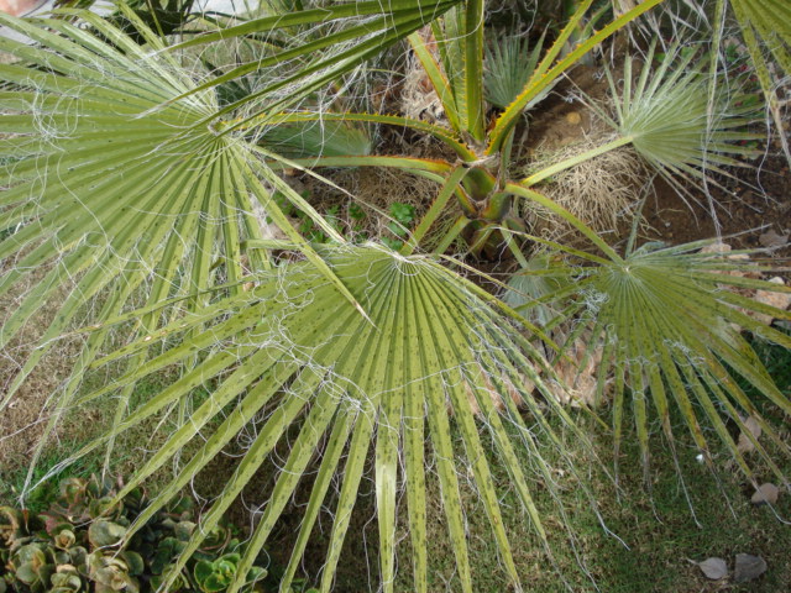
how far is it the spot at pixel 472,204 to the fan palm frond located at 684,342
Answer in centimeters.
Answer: Looks like 64.4 centimeters.
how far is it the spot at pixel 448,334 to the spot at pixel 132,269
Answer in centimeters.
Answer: Looks like 60.8 centimeters.
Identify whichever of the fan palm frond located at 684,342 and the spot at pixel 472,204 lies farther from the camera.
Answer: the spot at pixel 472,204
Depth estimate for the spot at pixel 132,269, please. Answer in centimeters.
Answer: The camera is 165.2 centimeters from the spot at pixel 132,269.
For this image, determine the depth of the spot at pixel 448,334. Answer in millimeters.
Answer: The depth is 1601 millimeters.
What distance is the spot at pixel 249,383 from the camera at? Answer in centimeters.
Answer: Maybe 153.1 centimeters.
